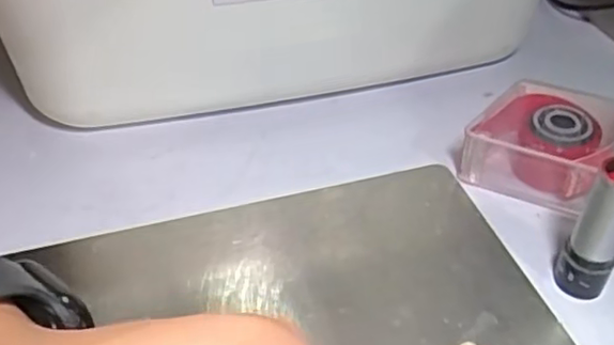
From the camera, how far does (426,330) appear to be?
246 mm

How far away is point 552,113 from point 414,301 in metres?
0.112

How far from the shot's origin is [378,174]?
31.4cm

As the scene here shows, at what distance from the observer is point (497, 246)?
27.7 centimetres

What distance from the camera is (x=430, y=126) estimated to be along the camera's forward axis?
33.9cm

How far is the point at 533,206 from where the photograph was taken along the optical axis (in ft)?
0.971

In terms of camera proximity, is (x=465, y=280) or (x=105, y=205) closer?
(x=465, y=280)

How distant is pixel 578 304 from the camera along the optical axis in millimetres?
256

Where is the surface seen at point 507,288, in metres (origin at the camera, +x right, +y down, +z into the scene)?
(0.079, 0.046, 0.261)

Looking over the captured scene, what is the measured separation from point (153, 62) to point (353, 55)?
0.322 feet

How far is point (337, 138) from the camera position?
334 mm

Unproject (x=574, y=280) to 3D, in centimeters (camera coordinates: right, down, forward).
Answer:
(10.3, 4.2, 25.4)

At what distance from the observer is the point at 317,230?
28.5 cm

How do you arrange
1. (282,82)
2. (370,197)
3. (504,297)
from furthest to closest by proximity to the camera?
1. (282,82)
2. (370,197)
3. (504,297)

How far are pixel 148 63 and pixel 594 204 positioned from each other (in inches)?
8.24

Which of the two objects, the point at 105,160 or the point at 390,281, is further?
the point at 105,160

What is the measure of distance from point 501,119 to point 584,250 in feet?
0.251

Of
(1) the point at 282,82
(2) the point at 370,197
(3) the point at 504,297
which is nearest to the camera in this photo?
(3) the point at 504,297

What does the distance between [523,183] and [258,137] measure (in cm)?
13.1

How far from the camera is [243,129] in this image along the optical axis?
1.125 ft

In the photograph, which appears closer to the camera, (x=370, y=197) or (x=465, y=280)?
(x=465, y=280)

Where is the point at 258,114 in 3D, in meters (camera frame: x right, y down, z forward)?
(-0.026, -0.031, 0.352)

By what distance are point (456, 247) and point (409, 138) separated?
0.238 feet
